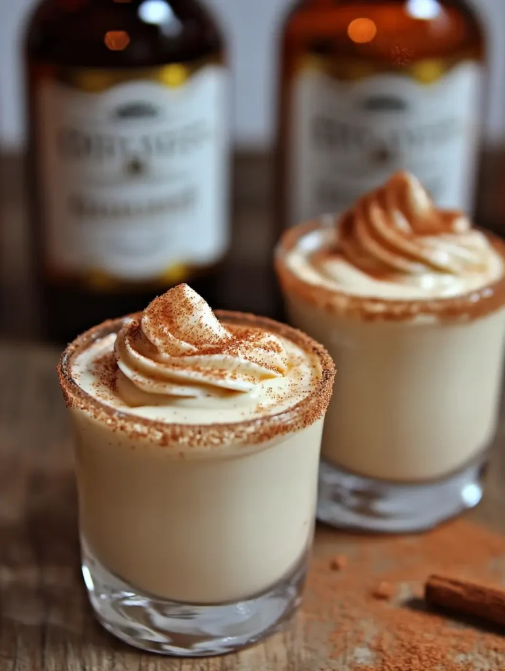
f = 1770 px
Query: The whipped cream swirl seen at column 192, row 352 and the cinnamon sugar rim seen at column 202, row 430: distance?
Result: 2.6 centimeters.
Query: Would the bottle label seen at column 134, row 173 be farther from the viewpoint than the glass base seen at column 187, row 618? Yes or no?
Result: Yes.
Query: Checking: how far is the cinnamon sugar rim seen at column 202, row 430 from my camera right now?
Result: 43.8 centimeters.
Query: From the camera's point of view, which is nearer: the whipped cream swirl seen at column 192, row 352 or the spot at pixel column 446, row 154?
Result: The whipped cream swirl seen at column 192, row 352.
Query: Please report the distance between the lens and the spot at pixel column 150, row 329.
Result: 45.8 centimeters.
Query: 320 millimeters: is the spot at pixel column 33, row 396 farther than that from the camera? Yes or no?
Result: Yes.
